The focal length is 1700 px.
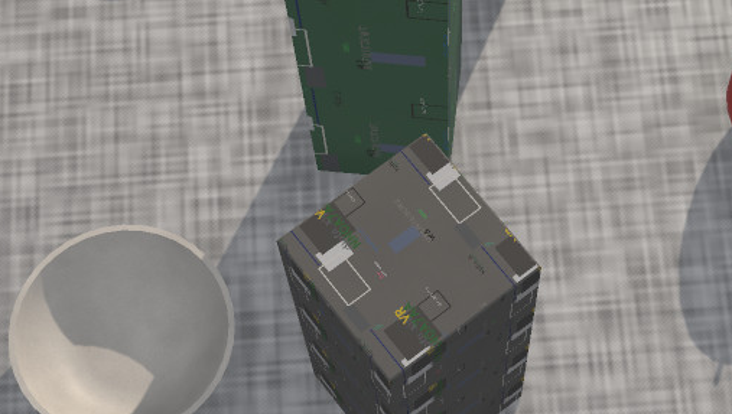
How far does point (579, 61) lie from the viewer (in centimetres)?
89.7

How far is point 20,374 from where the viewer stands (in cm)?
81.7

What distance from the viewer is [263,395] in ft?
2.75

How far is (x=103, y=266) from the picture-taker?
2.799 ft

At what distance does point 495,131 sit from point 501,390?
157mm

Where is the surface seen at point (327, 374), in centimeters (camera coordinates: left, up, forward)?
(1.8, -7.8, 79.5)

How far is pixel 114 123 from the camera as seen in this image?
896 mm

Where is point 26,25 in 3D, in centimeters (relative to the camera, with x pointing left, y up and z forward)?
(18.2, 9.8, 91.9)

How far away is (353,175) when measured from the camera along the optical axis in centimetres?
87.9

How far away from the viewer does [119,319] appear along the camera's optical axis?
85.3cm

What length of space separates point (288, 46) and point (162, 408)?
0.683ft

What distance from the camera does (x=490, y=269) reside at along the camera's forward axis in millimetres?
649

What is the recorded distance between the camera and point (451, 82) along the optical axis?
792 mm

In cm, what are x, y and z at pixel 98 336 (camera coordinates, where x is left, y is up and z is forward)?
(13.3, -6.5, 85.0)
